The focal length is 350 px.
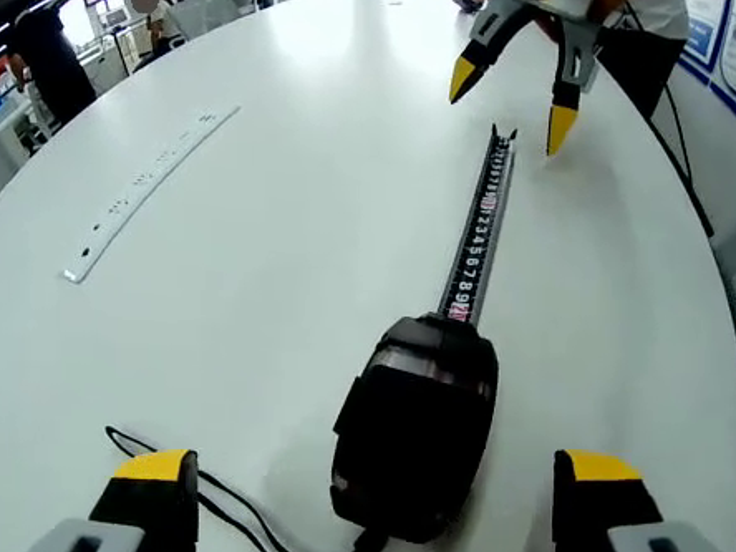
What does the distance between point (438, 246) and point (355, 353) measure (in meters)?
0.096

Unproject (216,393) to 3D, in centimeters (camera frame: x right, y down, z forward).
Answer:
(-8.7, 6.6, 17.9)

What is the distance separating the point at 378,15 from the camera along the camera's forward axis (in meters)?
0.772

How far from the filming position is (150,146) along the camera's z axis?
372 millimetres

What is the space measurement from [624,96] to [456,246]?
56.2 cm

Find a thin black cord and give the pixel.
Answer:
(262, 549)

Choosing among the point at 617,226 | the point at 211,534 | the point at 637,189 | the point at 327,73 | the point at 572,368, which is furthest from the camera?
the point at 327,73

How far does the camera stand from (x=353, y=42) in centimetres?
57.7

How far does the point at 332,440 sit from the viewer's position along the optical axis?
6.39 inches

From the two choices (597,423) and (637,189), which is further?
(637,189)

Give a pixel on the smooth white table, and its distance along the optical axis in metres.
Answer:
(309, 141), 0.330 metres

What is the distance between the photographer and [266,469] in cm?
15.3

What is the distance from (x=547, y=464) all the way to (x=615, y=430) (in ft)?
0.164

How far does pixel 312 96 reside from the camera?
40.3 centimetres

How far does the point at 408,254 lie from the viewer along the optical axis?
0.233 m

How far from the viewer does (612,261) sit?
22.3 centimetres

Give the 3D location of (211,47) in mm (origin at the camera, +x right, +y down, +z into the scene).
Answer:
(-417, -601, 709)

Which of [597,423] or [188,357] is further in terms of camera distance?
[188,357]
